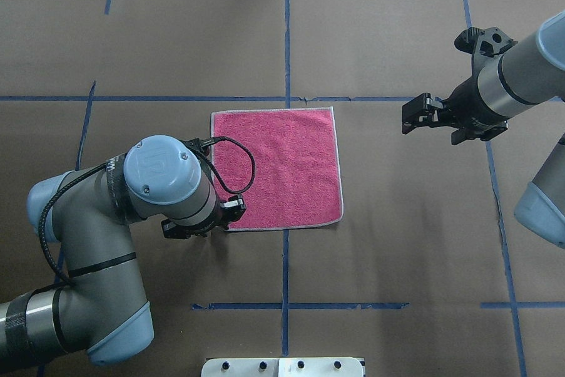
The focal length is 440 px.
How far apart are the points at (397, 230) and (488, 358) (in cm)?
25.2
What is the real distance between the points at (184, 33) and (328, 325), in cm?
65.8
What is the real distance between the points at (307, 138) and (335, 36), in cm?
24.9
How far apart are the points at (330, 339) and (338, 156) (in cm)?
32.8
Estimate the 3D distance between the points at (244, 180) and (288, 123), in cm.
14.4
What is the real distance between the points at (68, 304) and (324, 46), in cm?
68.1
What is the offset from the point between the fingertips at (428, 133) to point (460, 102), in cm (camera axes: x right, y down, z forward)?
0.1, -3.7, -13.9
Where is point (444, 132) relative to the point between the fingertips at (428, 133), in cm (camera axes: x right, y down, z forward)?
7.5, -0.8, 14.6
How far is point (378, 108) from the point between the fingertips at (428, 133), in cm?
18.0
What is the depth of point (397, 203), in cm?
82.1
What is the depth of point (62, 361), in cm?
72.0
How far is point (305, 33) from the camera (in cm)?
95.3
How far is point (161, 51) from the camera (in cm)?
93.5
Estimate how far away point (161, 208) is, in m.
0.514
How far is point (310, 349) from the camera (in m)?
0.732
